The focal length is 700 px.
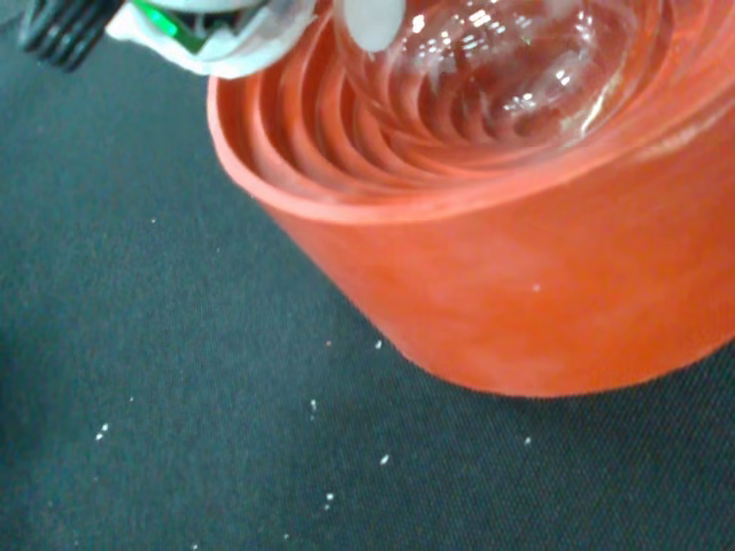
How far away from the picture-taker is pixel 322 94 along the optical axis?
0.413 feet

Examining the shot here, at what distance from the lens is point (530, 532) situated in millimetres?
106

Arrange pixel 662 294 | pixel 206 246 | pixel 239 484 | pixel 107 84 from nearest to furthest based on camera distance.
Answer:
pixel 662 294 → pixel 239 484 → pixel 206 246 → pixel 107 84

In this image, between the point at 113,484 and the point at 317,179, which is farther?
the point at 113,484

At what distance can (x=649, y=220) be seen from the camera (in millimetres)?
80

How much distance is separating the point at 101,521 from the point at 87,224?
0.317 feet

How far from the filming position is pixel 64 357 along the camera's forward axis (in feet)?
0.59

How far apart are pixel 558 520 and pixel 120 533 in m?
0.09

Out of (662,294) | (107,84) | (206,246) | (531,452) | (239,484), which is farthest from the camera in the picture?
(107,84)

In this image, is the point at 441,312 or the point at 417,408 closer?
the point at 441,312

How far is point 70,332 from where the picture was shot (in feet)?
0.60

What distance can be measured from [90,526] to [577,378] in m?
0.10

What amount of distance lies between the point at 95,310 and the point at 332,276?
0.10 metres

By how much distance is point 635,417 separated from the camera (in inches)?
4.27

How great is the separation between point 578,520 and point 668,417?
0.02 metres

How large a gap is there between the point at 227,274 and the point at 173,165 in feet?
0.18

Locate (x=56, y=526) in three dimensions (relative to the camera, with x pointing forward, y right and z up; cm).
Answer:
(14.9, -6.6, -5.3)

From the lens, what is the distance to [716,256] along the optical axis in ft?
0.29

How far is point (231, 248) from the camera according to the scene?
174 mm

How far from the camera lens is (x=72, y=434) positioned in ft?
0.53

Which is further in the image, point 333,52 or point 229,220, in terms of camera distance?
point 229,220

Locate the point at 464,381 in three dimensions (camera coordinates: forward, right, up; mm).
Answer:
(121, 16, -18)

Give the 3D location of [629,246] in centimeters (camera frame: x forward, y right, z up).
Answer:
(8.3, 3.0, 0.4)
